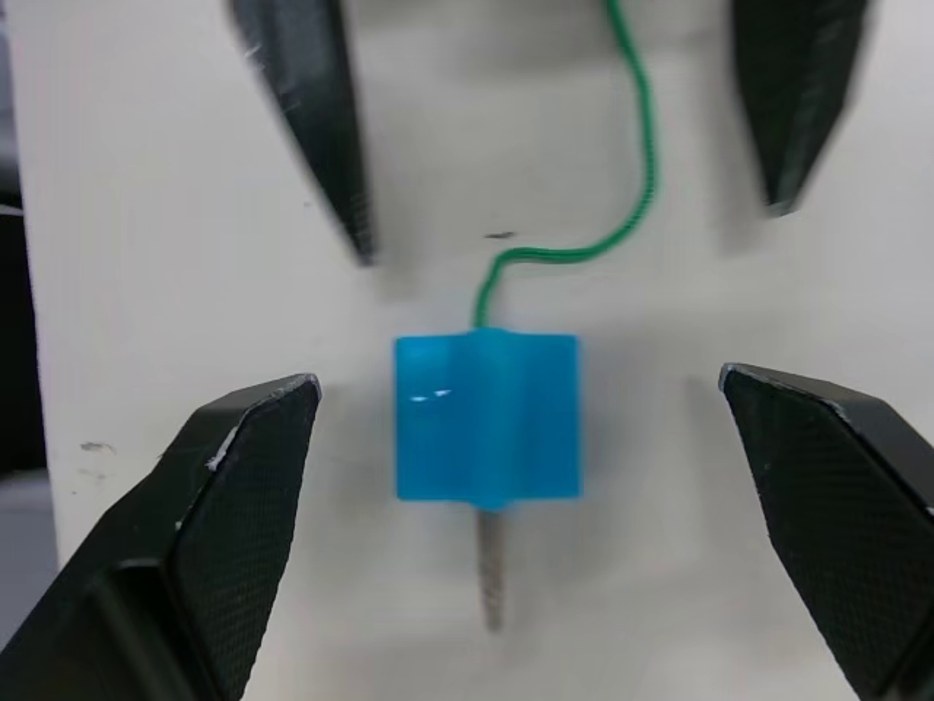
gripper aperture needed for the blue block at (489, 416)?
3 centimetres wide.
